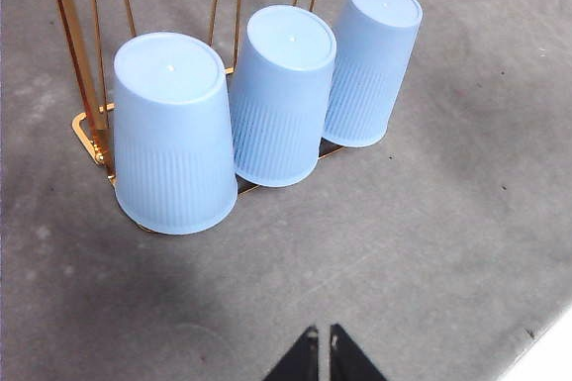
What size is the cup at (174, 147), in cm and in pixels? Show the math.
Actual size ≈ 12.8 cm
Edges: (172, 32), (177, 234)
Size in pixels = √((177 − 172)² + (234 − 32)²) = 202 px
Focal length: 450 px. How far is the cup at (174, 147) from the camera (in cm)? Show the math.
Depth = focal length × actual size ÷ size in pixels = 450 × 12.8 ÷ 202 = 28.5 cm
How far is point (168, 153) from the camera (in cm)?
25.4
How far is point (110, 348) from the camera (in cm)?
30.5
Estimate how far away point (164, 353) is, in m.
0.312
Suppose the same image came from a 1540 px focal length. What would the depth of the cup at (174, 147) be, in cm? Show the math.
Depth = focal length × actual size ÷ size in pixels = 1540 × 12.8 ÷ 202 = 97.6 cm
